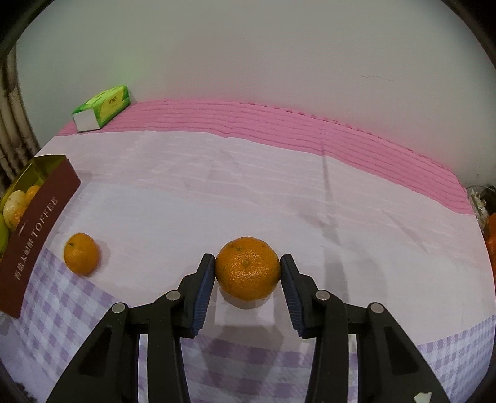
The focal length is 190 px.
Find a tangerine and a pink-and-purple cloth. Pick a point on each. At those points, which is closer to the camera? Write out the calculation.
Tangerine: pixel (247, 268), depth: about 10.2 cm
Pink-and-purple cloth: pixel (310, 201), depth: about 20.3 cm
Compare the depths: 10.2 < 20.3
Closer to the camera: tangerine
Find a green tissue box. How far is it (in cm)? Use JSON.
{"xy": [101, 108], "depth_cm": 28.8}
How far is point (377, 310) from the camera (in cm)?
6.0
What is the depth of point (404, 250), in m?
0.168
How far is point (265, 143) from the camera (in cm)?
26.8
